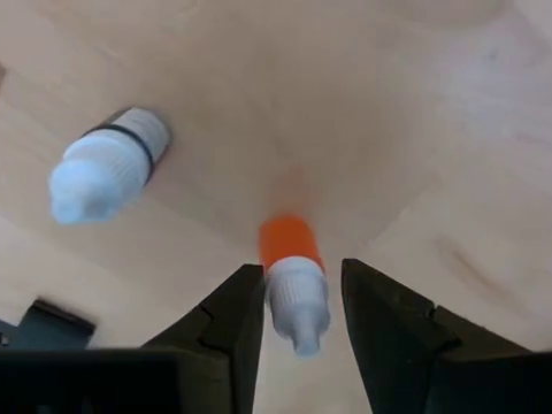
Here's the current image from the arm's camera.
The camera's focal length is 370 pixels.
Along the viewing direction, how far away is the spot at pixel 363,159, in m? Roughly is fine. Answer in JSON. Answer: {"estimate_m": 0.12}
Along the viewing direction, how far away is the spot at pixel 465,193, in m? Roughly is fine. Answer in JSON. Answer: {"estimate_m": 0.12}
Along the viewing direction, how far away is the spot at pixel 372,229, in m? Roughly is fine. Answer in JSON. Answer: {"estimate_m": 0.13}
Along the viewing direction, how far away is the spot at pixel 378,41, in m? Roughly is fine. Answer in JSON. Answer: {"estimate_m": 0.10}
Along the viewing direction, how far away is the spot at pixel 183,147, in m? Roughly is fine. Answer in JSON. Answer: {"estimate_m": 0.11}
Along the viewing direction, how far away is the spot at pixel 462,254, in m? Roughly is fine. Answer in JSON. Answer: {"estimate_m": 0.14}
